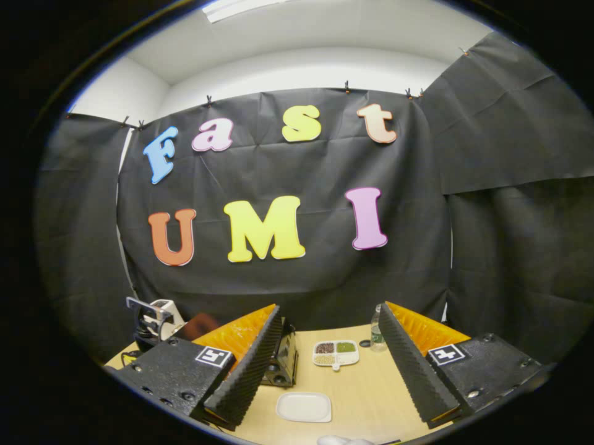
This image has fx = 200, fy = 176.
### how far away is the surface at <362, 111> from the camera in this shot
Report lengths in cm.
Around 86.8 centimeters.

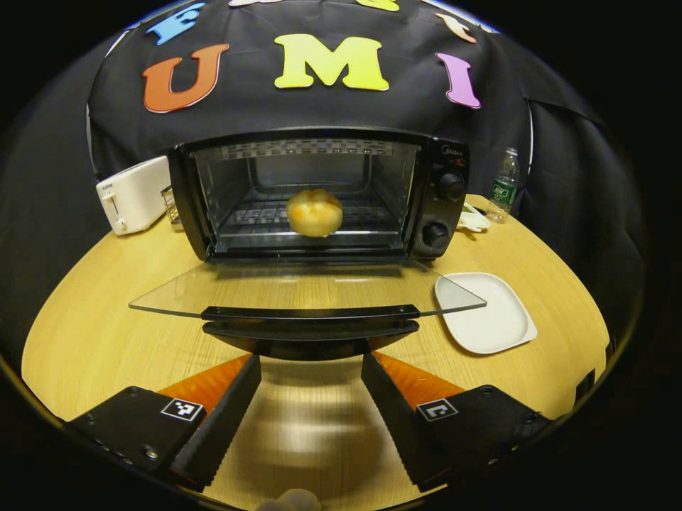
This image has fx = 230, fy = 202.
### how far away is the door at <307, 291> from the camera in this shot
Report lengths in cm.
Around 25.4 centimeters.

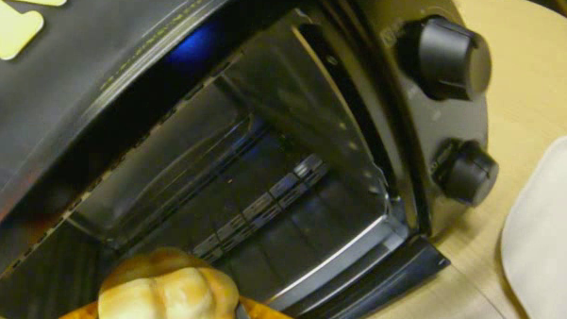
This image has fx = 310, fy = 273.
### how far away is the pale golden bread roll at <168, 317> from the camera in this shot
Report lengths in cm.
Around 9.4 centimeters.

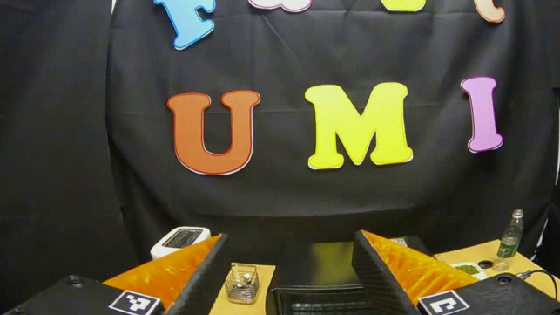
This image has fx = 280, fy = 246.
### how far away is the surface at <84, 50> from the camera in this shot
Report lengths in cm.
Around 65.8 centimeters.

